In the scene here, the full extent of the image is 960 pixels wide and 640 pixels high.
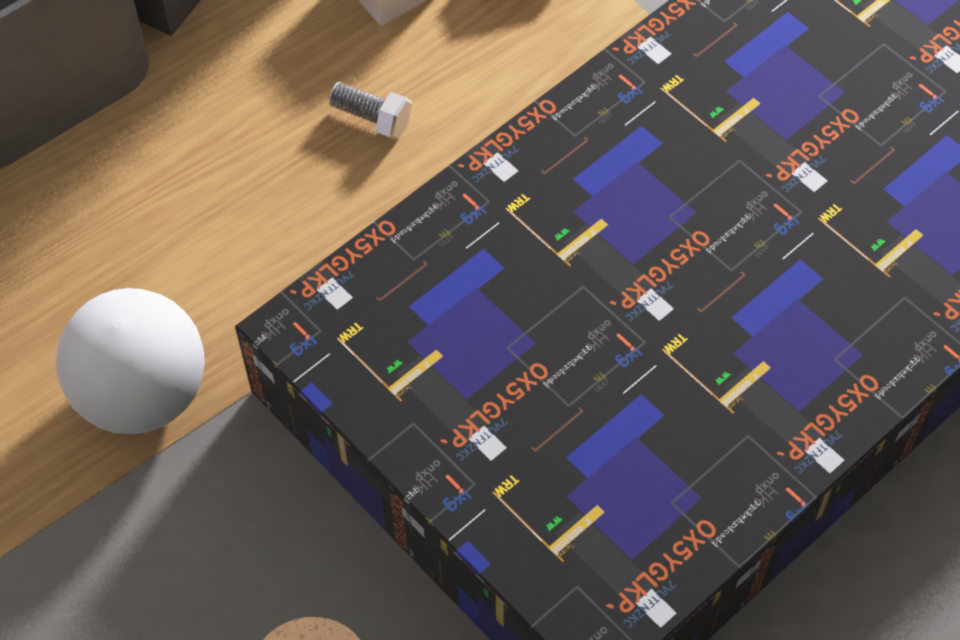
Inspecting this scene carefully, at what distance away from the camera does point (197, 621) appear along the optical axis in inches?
27.21

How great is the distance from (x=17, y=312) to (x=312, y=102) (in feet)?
0.526

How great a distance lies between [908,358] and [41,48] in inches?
14.73

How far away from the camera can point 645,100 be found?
0.744m

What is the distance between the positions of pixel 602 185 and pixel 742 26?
10.1 cm

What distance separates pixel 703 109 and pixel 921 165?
90mm

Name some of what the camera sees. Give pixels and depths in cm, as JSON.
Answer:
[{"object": "ball", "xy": [130, 361], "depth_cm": 68.7}]

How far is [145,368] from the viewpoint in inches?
27.10

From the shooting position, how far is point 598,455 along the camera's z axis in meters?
0.663

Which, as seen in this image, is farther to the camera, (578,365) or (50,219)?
(50,219)

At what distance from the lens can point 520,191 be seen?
72.2 centimetres

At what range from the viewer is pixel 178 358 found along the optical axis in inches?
27.41

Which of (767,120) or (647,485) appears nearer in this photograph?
(647,485)

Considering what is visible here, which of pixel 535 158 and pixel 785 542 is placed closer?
pixel 785 542

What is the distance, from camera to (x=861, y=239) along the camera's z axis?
70.9 centimetres

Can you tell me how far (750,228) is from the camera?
0.712 metres

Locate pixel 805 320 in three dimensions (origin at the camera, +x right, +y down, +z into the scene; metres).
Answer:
(0.124, 0.000, 0.691)

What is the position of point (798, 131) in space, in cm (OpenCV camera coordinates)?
(12.9, -7.6, 73.5)
